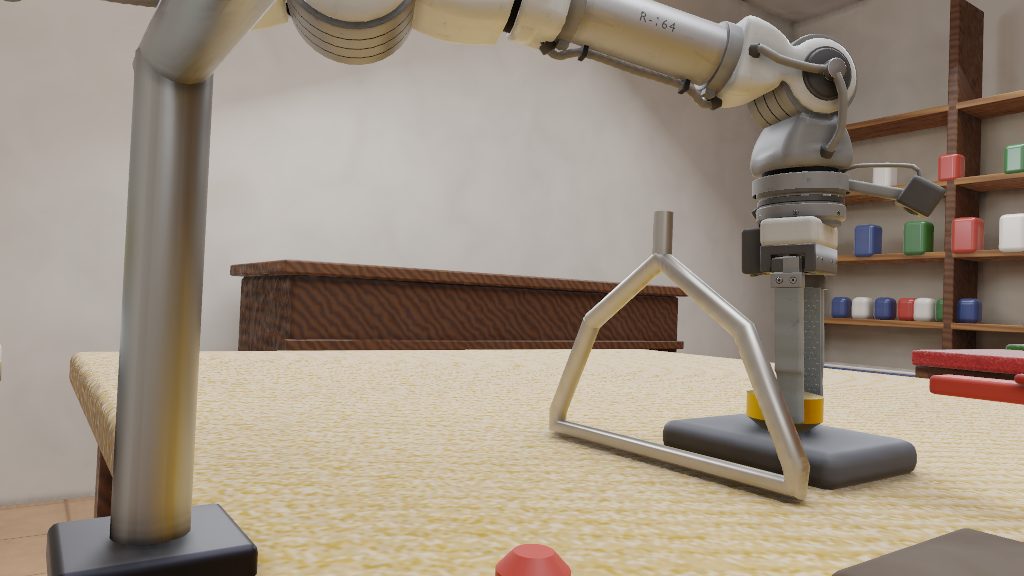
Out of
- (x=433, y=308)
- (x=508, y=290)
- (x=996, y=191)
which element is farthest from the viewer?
(x=996, y=191)

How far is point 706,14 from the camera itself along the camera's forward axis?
202.25 inches

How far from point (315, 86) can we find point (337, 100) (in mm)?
125

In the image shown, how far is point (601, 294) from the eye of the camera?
10.748 feet

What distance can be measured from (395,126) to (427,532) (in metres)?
3.550

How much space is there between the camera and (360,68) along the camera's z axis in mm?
3585

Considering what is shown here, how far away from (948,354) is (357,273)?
2.213 m

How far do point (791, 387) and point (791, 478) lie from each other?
101 millimetres

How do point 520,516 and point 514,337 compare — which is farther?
point 514,337

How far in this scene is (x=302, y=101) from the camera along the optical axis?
134.36 inches

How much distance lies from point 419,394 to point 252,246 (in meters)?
2.706

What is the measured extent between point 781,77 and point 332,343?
219.8 centimetres

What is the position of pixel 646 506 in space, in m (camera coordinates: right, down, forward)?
(0.077, 0.125, 0.397)

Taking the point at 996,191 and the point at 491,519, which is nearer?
the point at 491,519

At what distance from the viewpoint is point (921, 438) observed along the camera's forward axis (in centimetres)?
66.4

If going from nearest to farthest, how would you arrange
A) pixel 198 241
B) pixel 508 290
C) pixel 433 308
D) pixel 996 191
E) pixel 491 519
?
1. pixel 198 241
2. pixel 491 519
3. pixel 433 308
4. pixel 508 290
5. pixel 996 191

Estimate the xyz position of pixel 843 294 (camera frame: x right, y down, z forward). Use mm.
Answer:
(2433, 48, 5088)

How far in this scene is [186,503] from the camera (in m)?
0.286

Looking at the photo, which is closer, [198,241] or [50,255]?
[198,241]

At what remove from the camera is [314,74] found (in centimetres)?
344.7

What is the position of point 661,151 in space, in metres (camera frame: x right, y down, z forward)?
(1.050, -0.958, 4.867)

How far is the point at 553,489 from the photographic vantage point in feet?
1.396

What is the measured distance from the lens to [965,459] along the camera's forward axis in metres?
0.570
